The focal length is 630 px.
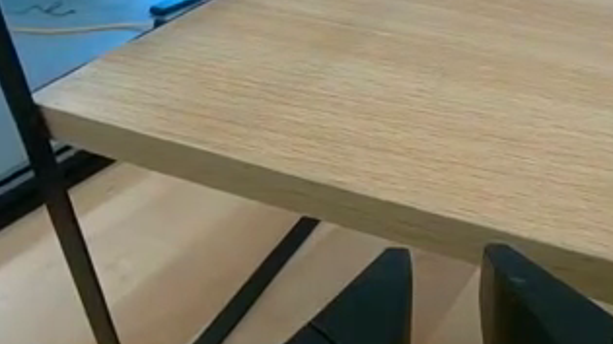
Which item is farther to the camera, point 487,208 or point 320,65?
point 320,65

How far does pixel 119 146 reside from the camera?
0.170 meters

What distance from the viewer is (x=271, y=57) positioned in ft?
0.641

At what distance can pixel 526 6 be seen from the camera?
224mm

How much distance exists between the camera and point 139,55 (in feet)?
0.652

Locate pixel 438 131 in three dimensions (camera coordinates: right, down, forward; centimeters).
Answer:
(3.4, -1.0, 15.7)

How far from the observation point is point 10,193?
366 mm

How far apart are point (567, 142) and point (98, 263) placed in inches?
10.15

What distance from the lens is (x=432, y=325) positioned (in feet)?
0.931

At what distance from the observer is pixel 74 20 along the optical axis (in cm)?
227.5

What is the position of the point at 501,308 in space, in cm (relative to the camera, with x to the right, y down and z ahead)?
(2.7, 1.9, 8.5)

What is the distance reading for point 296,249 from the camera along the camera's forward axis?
33.5 cm

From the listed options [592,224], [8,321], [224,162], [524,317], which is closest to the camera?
[524,317]

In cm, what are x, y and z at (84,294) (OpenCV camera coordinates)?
(-7.1, 4.0, 21.6)

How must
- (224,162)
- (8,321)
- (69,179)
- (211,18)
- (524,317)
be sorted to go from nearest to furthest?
(524,317) → (224,162) → (211,18) → (8,321) → (69,179)

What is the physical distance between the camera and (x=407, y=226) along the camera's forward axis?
13.5cm

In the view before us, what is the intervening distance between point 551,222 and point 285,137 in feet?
0.221

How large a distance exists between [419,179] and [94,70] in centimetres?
10.5

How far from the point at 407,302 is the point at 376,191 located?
57 millimetres

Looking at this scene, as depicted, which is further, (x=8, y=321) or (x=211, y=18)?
(x=8, y=321)

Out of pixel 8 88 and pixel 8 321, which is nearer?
pixel 8 88

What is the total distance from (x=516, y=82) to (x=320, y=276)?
170 mm

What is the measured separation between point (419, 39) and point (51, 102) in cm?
11.0
